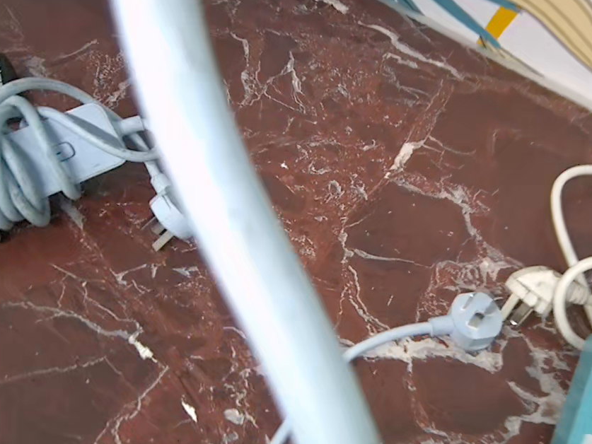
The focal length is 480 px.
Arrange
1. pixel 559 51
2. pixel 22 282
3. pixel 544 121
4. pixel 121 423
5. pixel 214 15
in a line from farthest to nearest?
1. pixel 214 15
2. pixel 559 51
3. pixel 544 121
4. pixel 22 282
5. pixel 121 423

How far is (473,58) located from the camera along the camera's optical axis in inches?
18.46

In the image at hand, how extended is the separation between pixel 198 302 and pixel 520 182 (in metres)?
0.273

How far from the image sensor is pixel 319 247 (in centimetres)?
36.8

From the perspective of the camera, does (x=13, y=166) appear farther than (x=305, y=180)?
No

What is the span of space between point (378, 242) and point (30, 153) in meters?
0.247

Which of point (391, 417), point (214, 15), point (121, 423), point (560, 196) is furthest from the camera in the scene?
point (214, 15)

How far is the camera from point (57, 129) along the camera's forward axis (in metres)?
0.371

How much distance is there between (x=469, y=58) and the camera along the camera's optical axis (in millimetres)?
469

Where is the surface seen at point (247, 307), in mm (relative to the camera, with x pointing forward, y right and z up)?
(79, -7, -13)

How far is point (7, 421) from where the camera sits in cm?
32.8

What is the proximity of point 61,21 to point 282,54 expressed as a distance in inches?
8.78

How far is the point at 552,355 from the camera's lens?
303 mm

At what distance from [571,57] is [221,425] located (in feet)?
1.457

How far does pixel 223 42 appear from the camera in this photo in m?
0.504

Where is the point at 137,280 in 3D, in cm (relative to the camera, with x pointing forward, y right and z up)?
(37.0, -10.7, -3.8)

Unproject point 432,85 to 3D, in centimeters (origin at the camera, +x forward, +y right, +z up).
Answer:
(45.2, 13.6, 12.7)

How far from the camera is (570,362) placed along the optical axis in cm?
29.8

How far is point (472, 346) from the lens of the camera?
1.005 ft

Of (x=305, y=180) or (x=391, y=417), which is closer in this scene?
(x=391, y=417)

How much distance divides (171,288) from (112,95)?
201mm

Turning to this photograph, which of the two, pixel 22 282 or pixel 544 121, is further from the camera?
pixel 544 121

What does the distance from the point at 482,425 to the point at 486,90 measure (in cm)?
29.7
